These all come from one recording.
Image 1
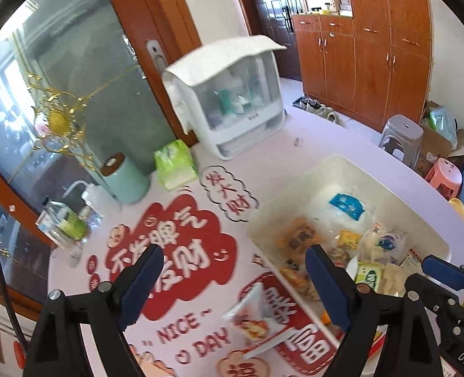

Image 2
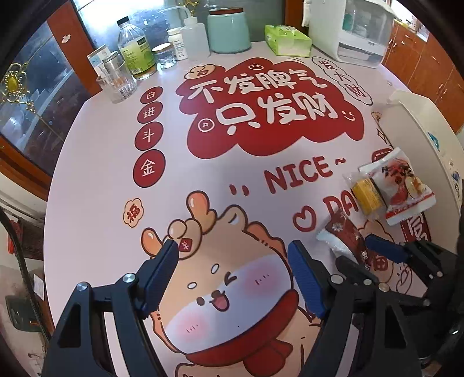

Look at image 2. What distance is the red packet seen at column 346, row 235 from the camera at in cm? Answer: 16cm
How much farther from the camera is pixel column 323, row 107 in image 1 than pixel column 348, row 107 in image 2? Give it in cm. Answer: 151cm
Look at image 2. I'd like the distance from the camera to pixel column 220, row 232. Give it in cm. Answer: 19cm
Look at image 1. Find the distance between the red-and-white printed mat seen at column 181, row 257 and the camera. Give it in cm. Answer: 39cm
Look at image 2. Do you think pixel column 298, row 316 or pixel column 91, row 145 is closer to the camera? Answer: Pixel column 298, row 316
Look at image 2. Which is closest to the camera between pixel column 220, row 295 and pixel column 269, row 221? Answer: Pixel column 220, row 295
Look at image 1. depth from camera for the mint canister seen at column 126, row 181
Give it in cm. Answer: 49cm
